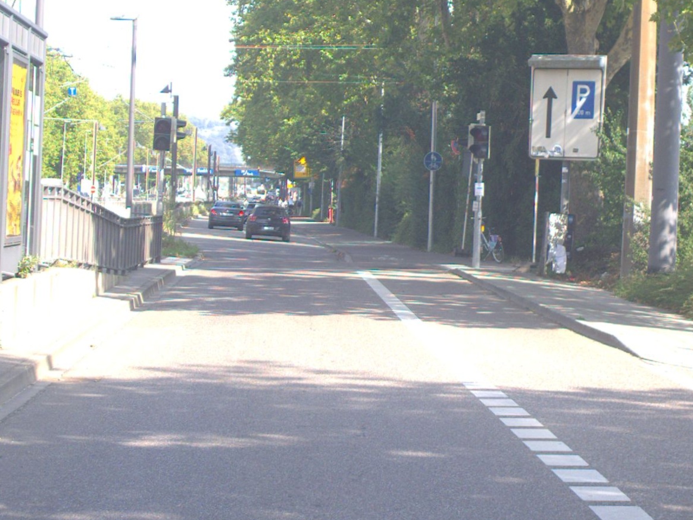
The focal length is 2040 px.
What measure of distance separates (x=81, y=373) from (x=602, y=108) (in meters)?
24.1

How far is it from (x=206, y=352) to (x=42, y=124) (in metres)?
3.29

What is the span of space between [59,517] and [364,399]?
5.76 m

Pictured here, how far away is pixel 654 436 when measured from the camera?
12739 millimetres

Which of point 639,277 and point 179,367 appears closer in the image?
point 179,367

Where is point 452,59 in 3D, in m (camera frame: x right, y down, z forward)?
(2.94, -5.52, 56.67)

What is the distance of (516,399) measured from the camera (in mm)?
14898

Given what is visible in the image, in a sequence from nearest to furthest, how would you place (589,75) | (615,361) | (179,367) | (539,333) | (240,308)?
(179,367) < (615,361) < (539,333) < (240,308) < (589,75)

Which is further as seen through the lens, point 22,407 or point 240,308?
point 240,308

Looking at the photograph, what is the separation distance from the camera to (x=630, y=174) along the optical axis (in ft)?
125

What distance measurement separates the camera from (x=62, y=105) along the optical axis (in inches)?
861

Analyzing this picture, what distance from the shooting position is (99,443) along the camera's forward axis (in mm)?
11996

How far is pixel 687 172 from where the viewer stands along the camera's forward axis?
3354cm

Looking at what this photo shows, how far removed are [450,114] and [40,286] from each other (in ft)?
161

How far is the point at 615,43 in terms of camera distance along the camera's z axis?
41459mm

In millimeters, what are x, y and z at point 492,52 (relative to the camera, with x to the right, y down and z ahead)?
(3560, -4997, 49589)

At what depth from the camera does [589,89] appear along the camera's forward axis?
3946 cm

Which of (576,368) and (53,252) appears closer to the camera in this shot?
(576,368)

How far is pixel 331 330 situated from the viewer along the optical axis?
21938 millimetres

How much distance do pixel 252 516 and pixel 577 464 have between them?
2.59m

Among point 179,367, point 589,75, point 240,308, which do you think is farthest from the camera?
point 589,75

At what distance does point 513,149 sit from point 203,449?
1583 inches

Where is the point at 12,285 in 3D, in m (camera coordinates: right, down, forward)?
(-2.90, 0.22, 17.70)
